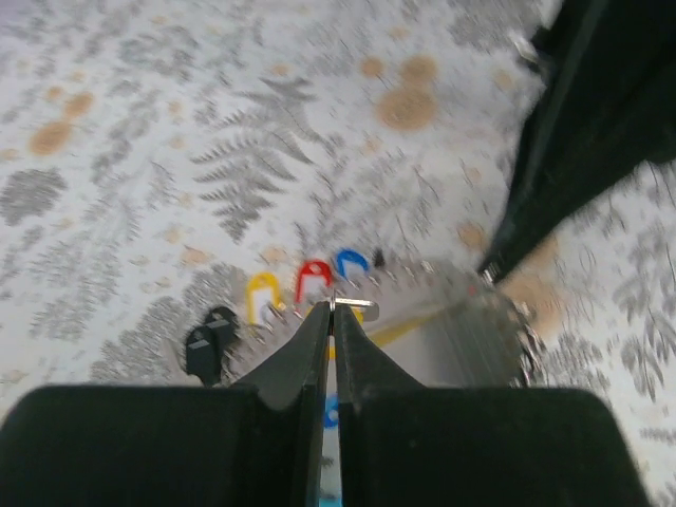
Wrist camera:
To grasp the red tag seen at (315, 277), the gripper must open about 2.5 cm.
